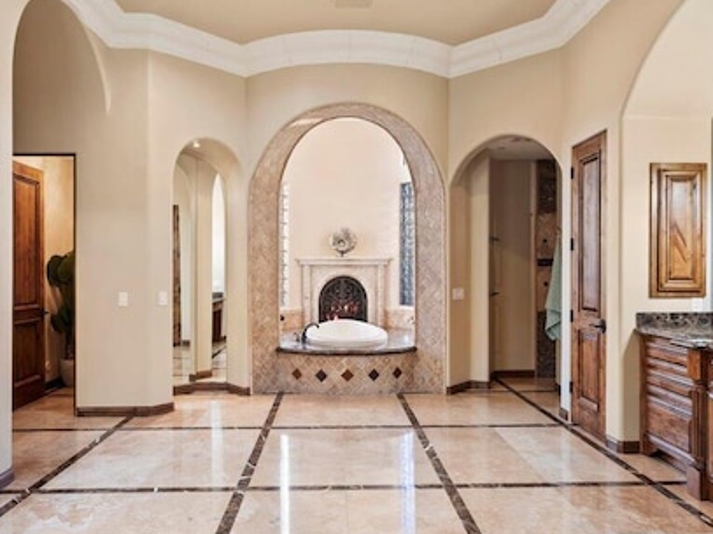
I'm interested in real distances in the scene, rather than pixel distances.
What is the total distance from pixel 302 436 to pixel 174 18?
3882 millimetres

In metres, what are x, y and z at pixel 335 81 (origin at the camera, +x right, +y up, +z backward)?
(-0.22, 1.92, -5.68)

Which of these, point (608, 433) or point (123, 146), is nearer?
point (608, 433)

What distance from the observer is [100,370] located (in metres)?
5.09

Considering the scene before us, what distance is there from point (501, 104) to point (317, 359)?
3260mm

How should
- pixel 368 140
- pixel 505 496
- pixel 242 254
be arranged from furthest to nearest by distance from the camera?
pixel 368 140, pixel 242 254, pixel 505 496

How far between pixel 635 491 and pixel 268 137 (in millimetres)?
4470

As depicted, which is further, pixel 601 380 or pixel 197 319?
pixel 197 319

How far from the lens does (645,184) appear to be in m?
4.06

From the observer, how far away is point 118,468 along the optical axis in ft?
12.5

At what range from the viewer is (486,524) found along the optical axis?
9.83 feet

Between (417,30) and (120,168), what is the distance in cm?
313

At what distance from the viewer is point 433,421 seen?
16.3 feet

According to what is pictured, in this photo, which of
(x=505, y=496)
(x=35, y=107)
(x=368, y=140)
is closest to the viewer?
(x=505, y=496)

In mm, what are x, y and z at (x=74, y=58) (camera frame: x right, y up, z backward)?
(-2462, 1822, -4757)

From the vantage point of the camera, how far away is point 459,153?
5.88 m

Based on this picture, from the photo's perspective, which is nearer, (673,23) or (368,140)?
(673,23)

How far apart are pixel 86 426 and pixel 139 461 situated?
1.17m

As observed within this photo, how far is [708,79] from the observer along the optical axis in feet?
12.4

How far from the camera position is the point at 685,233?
4.08 m

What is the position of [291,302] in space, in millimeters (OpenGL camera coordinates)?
(-1100, -584, -9345)

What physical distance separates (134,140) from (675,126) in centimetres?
449

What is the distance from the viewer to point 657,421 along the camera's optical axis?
389 cm
